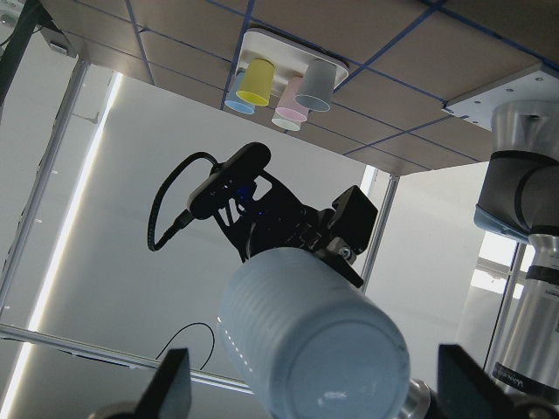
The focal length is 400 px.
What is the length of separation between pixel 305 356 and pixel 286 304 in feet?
0.093

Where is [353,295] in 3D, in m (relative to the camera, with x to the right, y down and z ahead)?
(0.032, 0.042, 0.190)

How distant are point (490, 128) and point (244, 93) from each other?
53.8 cm

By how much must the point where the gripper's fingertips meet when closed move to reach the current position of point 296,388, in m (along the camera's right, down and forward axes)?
(-0.006, 0.017, 0.011)

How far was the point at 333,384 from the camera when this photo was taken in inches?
6.97

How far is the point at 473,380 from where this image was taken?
0.394ft

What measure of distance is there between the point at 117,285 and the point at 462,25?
7.166ft

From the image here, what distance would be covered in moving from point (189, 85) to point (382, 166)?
755mm

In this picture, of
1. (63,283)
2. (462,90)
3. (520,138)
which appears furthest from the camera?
(63,283)

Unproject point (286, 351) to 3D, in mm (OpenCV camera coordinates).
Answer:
(1, 62, 173)

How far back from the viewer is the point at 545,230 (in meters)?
0.585

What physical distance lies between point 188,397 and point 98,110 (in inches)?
93.61

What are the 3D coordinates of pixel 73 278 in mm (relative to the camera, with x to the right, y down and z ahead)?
(-1164, 398, 2228)

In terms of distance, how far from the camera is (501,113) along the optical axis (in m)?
0.733

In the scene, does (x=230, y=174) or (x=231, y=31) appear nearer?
(x=230, y=174)

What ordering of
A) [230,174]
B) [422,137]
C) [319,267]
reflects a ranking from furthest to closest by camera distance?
[422,137]
[230,174]
[319,267]

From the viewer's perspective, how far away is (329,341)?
0.579 feet

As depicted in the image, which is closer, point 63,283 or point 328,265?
point 328,265

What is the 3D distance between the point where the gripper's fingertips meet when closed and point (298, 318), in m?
0.023

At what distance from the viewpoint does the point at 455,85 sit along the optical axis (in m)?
0.748

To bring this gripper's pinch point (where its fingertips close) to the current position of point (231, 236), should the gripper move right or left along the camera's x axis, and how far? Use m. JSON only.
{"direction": "left", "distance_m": 0.059}

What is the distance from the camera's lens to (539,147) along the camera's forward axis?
0.685 m

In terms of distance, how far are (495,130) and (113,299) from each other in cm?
213.8

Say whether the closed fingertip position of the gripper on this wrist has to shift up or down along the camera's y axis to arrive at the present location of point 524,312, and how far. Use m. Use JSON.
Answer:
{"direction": "down", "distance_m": 0.093}

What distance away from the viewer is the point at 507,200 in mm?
674

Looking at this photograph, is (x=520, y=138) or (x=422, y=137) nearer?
(x=520, y=138)

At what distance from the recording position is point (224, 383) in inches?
54.60
